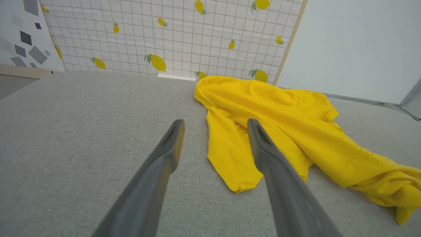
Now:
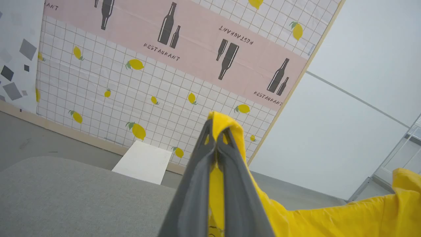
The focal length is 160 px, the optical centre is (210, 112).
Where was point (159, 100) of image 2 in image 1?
[167, 20]
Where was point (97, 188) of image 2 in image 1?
[118, 79]
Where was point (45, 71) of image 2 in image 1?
[55, 24]
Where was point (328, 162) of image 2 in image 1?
[375, 60]
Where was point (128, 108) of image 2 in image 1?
[140, 40]
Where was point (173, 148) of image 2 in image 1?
[196, 73]
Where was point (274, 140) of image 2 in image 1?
[306, 44]
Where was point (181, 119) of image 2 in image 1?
[195, 38]
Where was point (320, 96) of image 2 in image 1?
out of view
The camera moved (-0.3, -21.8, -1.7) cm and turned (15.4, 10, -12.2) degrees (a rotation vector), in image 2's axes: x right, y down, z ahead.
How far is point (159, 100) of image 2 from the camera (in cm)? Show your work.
Same point in image 1: (167, 20)
Lens distortion: small
Without the rotation = (167, 20) rotated by (-15.4, -10, 12.2) degrees = (158, 58)
Shift in y = 58 - 100 = -42 px
Pixels from centre = 58 - 112 = -54 px
Depth = (focal length · move down - pixels from centre · move ahead) / shift = (160 · (-21.8) - (-54) · (-1.7)) / (-42) = (-3488 - 91.8) / (-42) = -3579.8 / (-42) = 85.2 cm
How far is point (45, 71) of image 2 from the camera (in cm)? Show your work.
Same point in image 1: (55, 24)
Lens distortion: too large to triangulate
Estimated depth ≈ 76.9 cm
